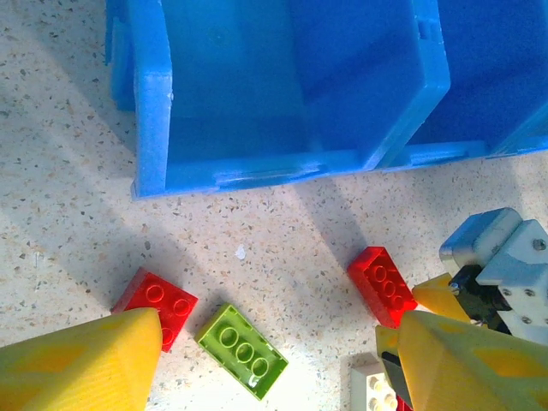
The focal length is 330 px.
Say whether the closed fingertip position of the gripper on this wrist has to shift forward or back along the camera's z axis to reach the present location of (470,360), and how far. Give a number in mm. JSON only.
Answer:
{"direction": "back", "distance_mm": 30}

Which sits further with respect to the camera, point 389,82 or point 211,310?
point 211,310

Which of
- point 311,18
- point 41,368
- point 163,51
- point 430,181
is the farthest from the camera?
point 430,181

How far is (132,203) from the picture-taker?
0.680 ft

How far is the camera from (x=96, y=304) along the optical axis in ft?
0.634

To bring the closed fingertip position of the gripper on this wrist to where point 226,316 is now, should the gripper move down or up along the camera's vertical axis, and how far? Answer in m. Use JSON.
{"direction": "down", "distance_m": 0.039}

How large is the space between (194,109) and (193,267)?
10.7 cm

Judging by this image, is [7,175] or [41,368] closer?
[41,368]

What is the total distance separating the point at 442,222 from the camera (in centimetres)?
34.3

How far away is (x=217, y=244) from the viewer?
23.1cm

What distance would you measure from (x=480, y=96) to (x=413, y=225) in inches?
5.10

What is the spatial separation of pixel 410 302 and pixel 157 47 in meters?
0.265

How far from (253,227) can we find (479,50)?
25.1 cm

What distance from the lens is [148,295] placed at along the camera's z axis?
168mm

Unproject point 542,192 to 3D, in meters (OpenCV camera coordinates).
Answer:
(0.362, -0.017, 0.444)

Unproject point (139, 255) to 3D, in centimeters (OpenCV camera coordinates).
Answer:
(-8.3, 3.1, 20.7)

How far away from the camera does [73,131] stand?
0.641 ft

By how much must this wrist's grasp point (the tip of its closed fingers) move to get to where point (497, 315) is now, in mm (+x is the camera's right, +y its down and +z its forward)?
(99, 15, 55)

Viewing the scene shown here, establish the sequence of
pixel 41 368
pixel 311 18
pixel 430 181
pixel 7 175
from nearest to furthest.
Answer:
pixel 41 368
pixel 7 175
pixel 311 18
pixel 430 181

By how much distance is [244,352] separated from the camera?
224 millimetres

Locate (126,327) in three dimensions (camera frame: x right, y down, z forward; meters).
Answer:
(-0.034, 0.028, 0.077)

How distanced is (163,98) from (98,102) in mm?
112

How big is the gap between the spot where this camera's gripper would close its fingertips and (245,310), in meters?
0.150

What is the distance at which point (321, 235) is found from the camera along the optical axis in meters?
0.272

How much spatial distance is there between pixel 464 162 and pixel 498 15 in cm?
14.8

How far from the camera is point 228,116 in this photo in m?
0.238

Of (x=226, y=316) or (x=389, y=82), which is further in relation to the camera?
(x=226, y=316)
